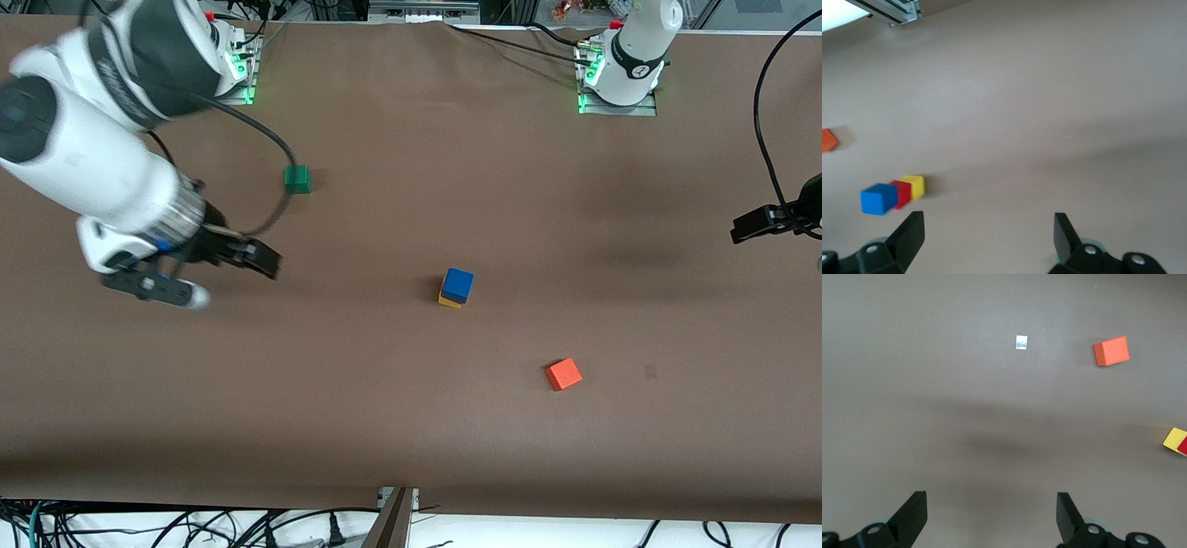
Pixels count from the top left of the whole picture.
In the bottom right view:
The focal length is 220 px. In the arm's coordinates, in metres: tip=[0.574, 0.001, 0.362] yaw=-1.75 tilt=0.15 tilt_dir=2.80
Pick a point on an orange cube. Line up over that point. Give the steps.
Orange cube: pixel (1111, 351)
Where the gripper would land: (1005, 403)
Offset right in the image ≈ 0.223 m
Offset up in the image ≈ 0.114 m
Image right, in the arm's axes = (cos(yaw), sin(yaw)) = (cos(-1.75), sin(-1.75)) = (-0.178, -0.984)
Image up, in the arm's axes = (-sin(yaw), cos(yaw)) = (0.984, -0.178)
Move = offset right × image right + offset up × image up = 0.223 × (-0.178, -0.984) + 0.114 × (0.984, -0.178) = (0.072, -0.240) m
Target = tip + move = (0.574, 0.001) + (0.072, -0.240) = (0.646, -0.239) m
Distance to move = √(0.072² + (-0.240)²) = 0.251 m
Lined up to begin with (within 0.02 m)? 0.251 ≥ 0.02, so no
